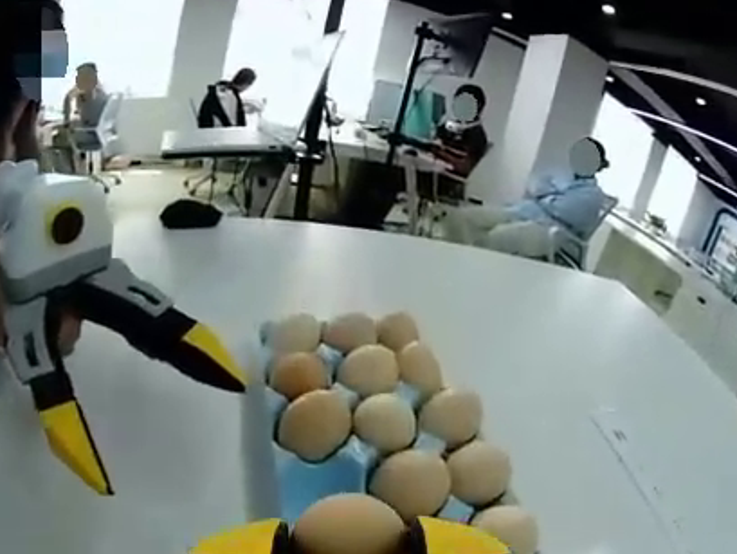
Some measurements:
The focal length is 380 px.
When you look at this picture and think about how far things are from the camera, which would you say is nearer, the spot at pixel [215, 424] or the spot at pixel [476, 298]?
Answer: The spot at pixel [215, 424] is nearer the lens.
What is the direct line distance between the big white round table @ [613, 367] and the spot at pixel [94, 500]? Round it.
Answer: I'd say 61cm.
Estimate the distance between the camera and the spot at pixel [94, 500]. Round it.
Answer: 16cm.
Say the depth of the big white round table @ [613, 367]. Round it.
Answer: The camera is 46cm from the big white round table @ [613, 367].
